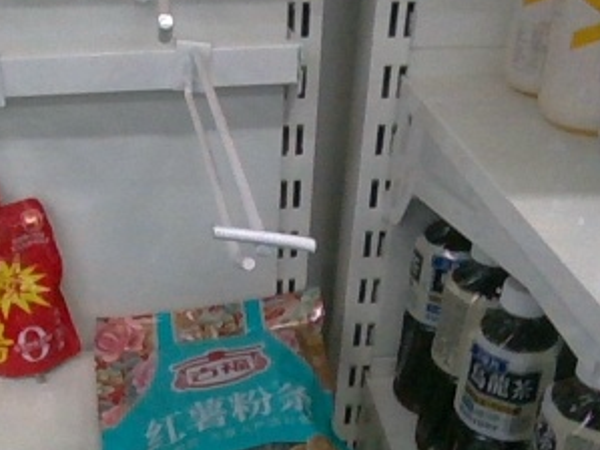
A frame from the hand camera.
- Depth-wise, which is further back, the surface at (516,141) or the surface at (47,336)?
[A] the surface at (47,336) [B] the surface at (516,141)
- A
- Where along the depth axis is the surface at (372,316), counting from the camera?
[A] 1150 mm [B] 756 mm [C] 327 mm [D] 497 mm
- B
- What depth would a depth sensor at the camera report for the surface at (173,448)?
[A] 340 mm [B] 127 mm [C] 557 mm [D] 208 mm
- C
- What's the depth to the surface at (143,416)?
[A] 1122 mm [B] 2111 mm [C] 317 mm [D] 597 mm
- D
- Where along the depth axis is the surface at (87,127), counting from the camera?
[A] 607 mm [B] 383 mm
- A
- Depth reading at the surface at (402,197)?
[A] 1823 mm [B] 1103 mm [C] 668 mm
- C
